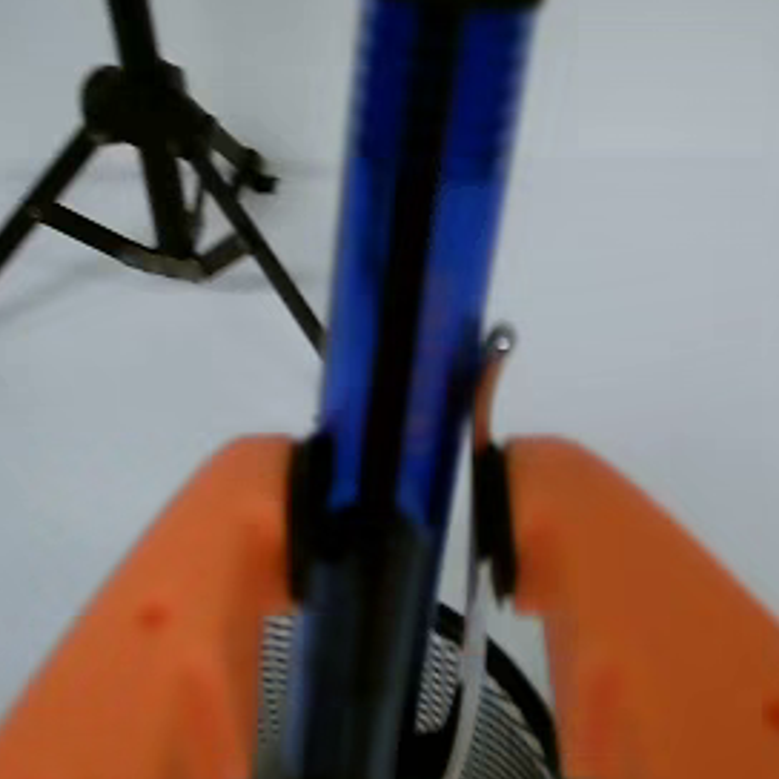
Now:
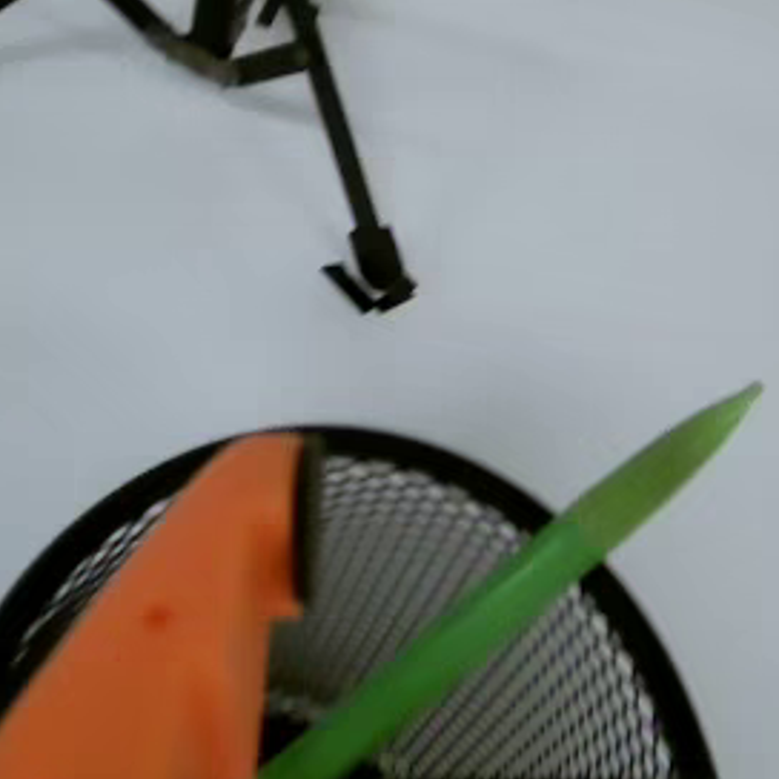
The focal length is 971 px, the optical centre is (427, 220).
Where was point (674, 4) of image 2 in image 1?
[576, 84]
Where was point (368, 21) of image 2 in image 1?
[316, 181]
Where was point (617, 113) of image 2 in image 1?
[551, 193]
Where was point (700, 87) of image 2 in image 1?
[624, 147]
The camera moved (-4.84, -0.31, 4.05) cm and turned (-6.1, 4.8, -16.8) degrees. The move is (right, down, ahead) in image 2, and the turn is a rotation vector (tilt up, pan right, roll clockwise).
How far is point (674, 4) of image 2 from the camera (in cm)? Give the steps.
Match in image 1: (576, 84)
Lens distortion: small
Corrected for the turn = (576, 84) rotated by (6.1, -4.8, 16.8) degrees = (545, 18)
Disparity in x = 545 - 674 = -129 px
Pixels from centre = 545 - 427 = 118 px
Depth = (focal length · move right - pixels from centre · move ahead) / disparity = (971 · (-4.84) - 118 · 4.05) / (-129) = (-4699.64 - 477.9) / (-129) = -5177.54 / (-129) = 40.1 cm
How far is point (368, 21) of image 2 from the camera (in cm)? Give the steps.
Match in image 1: (316, 181)
Lens distortion: small
Corrected for the turn = (316, 181) rotated by (6.1, -4.8, 16.8) degrees = (264, 34)
Disparity in x = 264 - 368 = -104 px
Pixels from centre = 264 - 427 = -163 px
Depth = (focal length · move right - pixels from centre · move ahead) / disparity = (971 · (-4.84) - (-163) · 4.05) / (-104) = (-4699.64 - (-660.15)) / (-104) = -4039.49 / (-104) = 38.8 cm
